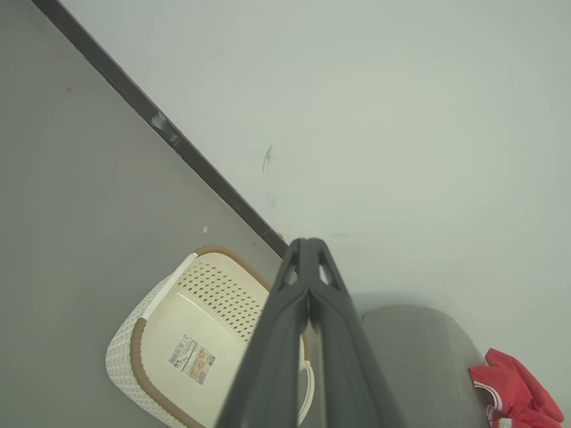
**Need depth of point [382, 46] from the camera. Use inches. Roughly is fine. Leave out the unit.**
17

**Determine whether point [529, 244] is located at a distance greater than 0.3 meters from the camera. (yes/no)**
yes

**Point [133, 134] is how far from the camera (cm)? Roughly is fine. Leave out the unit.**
61

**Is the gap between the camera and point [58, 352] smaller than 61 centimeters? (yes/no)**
yes

